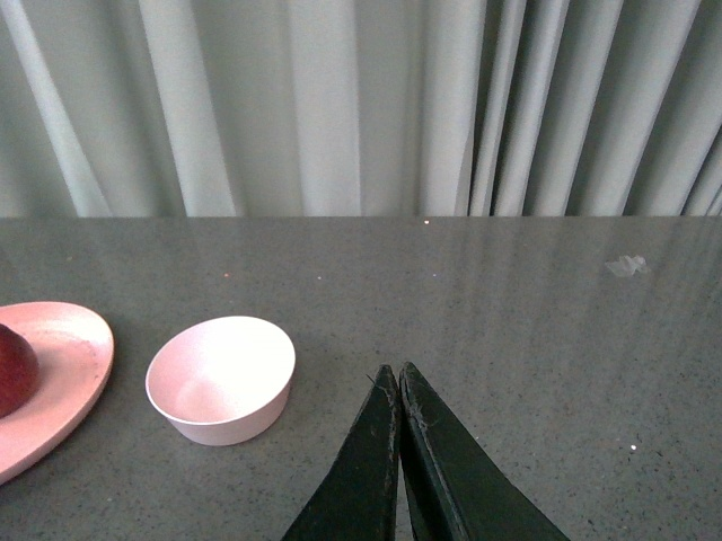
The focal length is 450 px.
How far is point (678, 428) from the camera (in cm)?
36.6
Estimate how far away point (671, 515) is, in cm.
30.6
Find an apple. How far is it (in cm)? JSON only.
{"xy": [18, 360], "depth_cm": 36.9}
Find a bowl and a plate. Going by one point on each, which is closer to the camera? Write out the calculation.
Bowl: pixel (219, 380), depth ≈ 40.3 cm
Plate: pixel (69, 337), depth ≈ 44.9 cm
Depths: 40.3 < 44.9
Closer: bowl
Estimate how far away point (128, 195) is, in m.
0.684
